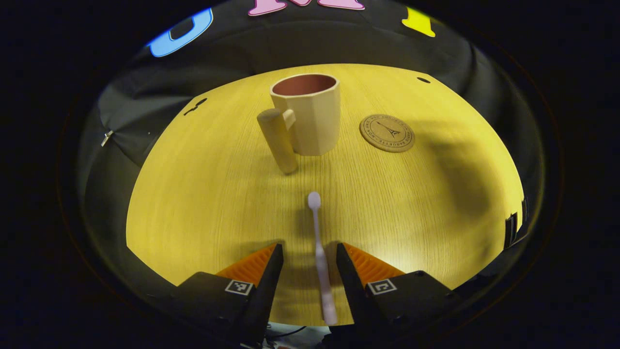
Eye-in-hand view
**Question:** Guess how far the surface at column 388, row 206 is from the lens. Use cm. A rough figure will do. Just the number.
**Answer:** 16

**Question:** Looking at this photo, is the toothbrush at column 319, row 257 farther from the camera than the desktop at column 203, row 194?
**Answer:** no

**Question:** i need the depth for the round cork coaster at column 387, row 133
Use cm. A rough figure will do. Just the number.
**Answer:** 22

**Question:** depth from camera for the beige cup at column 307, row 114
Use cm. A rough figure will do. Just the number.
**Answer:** 15

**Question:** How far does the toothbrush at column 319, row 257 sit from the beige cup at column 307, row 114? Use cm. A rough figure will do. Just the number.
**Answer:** 17

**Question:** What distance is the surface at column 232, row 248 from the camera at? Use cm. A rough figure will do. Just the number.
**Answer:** 16

